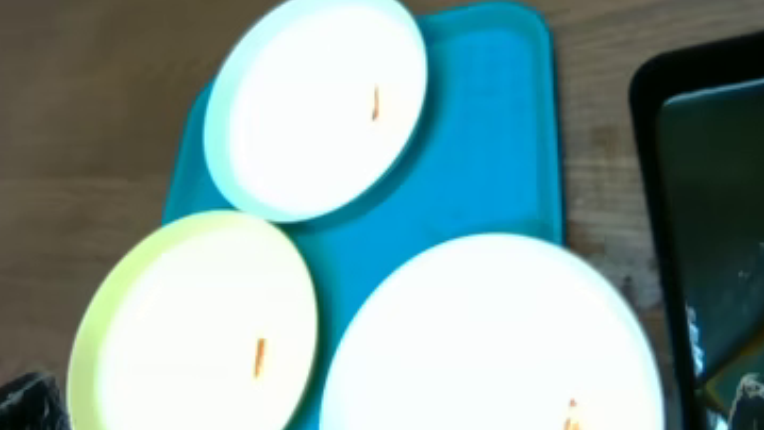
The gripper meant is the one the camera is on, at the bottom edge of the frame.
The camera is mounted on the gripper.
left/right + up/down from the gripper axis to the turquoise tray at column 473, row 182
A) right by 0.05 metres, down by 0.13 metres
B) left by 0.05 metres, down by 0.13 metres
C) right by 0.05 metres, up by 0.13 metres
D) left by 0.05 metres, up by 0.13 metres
A
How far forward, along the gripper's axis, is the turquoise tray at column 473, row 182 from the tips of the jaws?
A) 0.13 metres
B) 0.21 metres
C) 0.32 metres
C
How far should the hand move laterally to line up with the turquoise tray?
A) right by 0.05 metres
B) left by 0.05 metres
A
